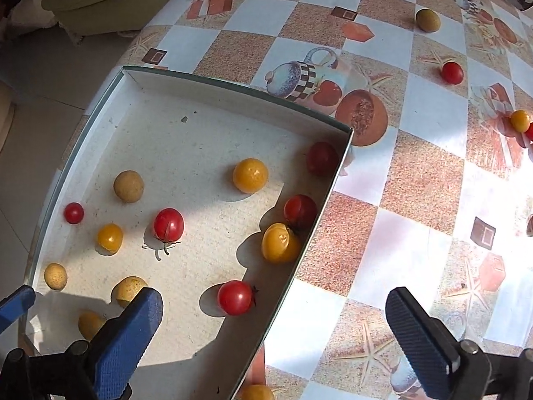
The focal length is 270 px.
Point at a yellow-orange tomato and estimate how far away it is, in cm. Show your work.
Pixel: (281, 246)
Edges: (277, 263), (285, 225)
Apparent size = √((285 − 277)² + (263 − 225)²) = 39 px
True size ≈ 2.3 cm
Distance = focal length × true size ÷ apparent size = 270 × 2.3 ÷ 39 = 15.9 cm
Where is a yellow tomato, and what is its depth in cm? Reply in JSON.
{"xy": [110, 238], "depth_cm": 17.7}
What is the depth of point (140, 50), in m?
0.231
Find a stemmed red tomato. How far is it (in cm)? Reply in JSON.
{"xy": [167, 226], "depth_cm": 17.0}
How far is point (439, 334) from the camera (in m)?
0.069
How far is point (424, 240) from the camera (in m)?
0.168
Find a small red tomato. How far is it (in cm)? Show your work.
Pixel: (235, 294)
Edges: (217, 297), (253, 297)
Apparent size = 253 − 217 = 36 px
True size ≈ 2.2 cm
Distance = focal length × true size ÷ apparent size = 270 × 2.2 ÷ 36 = 16.5 cm
